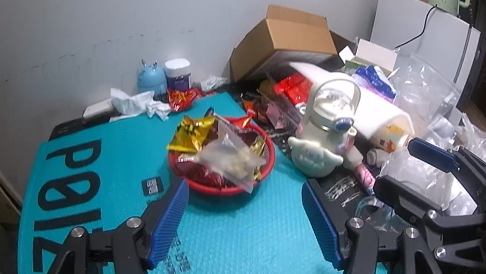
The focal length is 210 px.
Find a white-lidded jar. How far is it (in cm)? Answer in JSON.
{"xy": [177, 68], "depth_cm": 51.8}
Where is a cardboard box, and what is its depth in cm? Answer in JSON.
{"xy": [290, 34], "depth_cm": 46.3}
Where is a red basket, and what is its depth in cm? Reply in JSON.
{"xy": [269, 154], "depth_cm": 34.3}
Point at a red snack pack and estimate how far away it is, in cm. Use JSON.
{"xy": [181, 100], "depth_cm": 50.4}
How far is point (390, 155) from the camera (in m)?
0.330
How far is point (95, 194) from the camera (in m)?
0.298
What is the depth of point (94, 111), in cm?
46.4
